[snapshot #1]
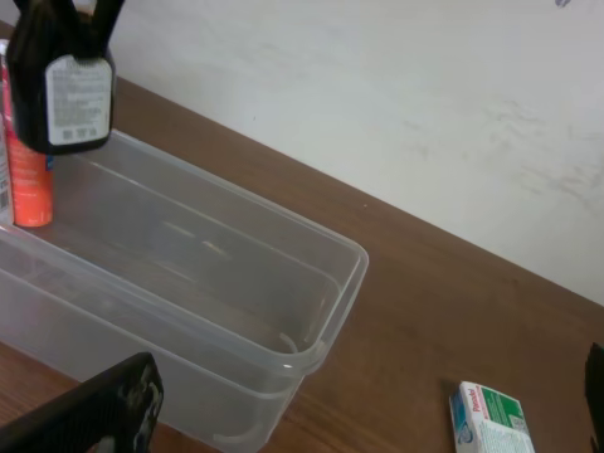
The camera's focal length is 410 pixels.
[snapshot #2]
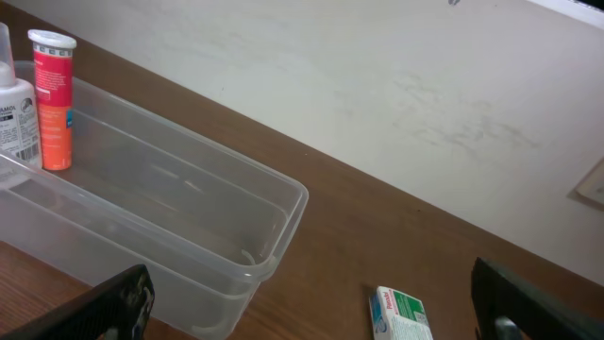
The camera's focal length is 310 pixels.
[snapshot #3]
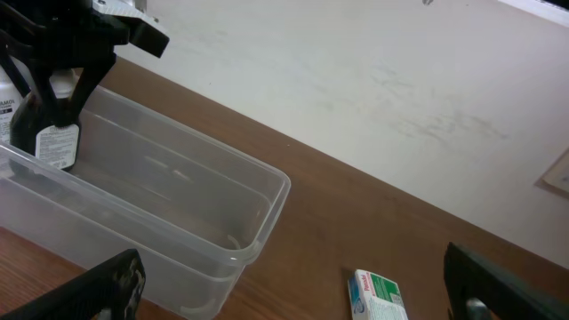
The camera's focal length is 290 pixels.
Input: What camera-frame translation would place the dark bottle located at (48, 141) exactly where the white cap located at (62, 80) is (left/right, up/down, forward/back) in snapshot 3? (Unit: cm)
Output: 3.0 cm to the right, 4.8 cm up and 2.3 cm back
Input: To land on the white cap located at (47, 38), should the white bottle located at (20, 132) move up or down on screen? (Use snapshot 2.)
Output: up
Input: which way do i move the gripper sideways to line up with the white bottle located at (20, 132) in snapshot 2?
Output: left
